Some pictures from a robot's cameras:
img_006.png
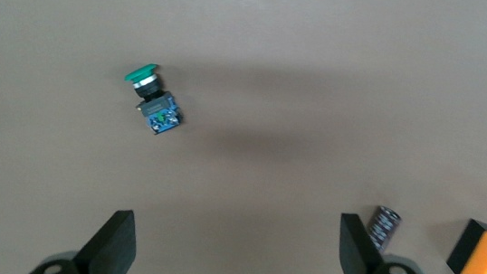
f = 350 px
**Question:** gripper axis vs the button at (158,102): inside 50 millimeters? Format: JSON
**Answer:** {"estimate": false}

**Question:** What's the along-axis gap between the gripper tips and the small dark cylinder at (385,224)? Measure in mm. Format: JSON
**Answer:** {"estimate_mm": 273}

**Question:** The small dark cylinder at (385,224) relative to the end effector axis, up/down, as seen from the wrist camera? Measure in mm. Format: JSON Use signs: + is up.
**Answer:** {"up_mm": -142}

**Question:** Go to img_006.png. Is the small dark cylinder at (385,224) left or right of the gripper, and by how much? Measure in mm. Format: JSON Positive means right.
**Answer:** {"right_mm": 171}

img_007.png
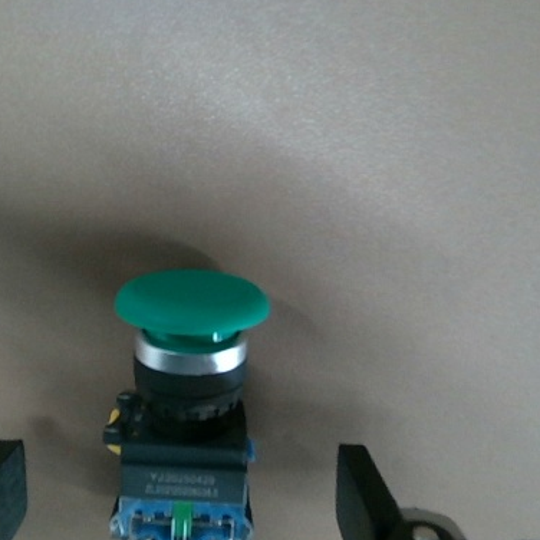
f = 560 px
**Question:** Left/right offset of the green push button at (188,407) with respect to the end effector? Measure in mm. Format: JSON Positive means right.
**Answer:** {"right_mm": 2}

